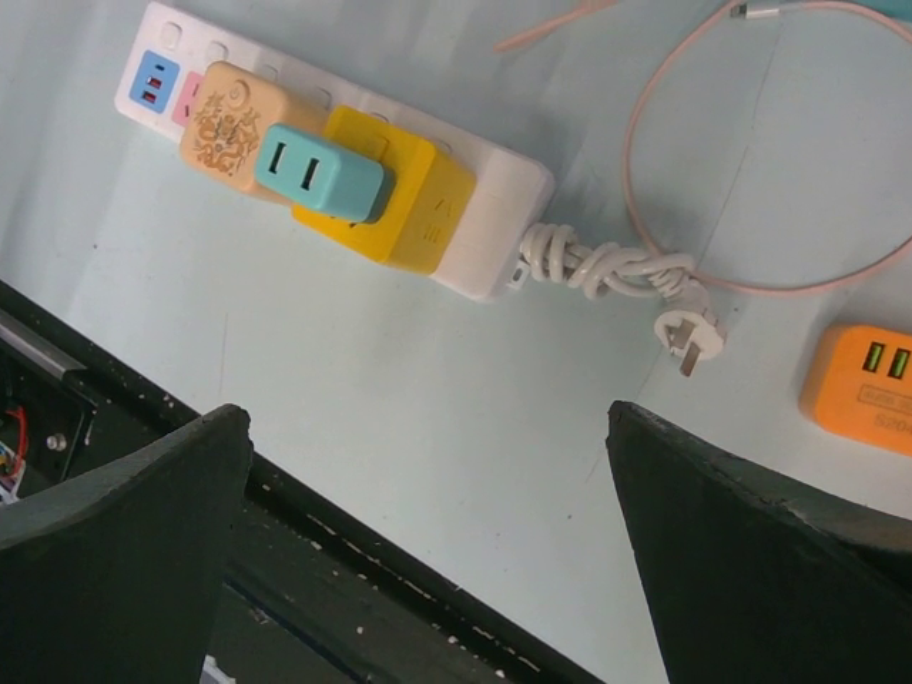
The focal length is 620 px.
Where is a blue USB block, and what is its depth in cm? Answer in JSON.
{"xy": [334, 181], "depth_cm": 23.6}
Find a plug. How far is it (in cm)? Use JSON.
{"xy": [690, 335], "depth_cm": 29.3}
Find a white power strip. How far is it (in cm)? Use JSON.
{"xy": [187, 43], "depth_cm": 39.3}
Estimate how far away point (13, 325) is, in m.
0.498
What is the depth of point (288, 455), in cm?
40.3
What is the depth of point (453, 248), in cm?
32.8
